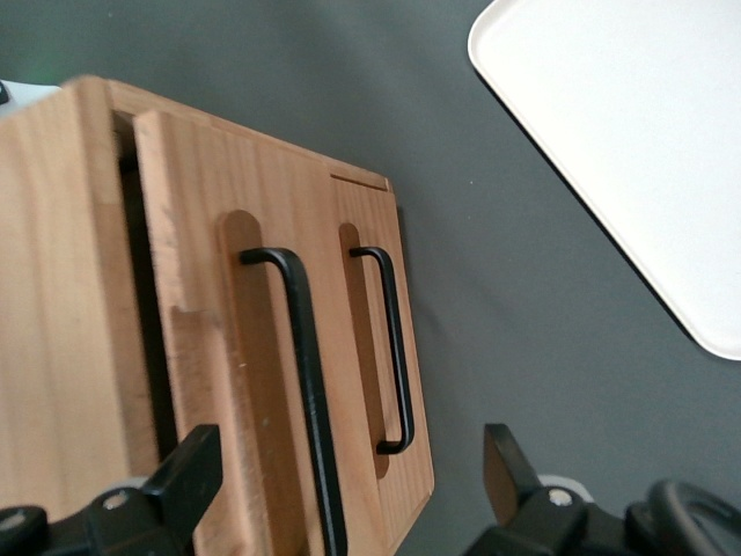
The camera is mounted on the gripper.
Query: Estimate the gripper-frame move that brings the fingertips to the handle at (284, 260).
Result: Left: 1.3 inches, then up: 2.1 inches, then forward: 2.4 inches
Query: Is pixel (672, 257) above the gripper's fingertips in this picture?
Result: Yes
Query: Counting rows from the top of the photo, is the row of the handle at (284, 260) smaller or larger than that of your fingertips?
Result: Smaller
